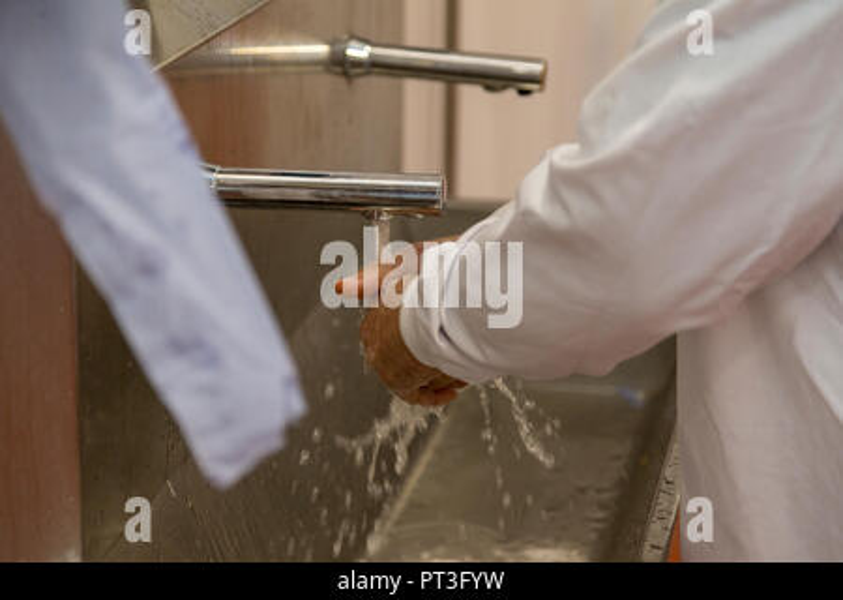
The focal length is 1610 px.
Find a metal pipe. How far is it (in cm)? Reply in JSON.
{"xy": [373, 62], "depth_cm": 132.6}
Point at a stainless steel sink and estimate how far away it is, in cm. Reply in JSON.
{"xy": [349, 407], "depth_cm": 120.4}
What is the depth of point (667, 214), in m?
0.85
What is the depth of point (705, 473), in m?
0.95
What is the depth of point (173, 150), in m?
0.62
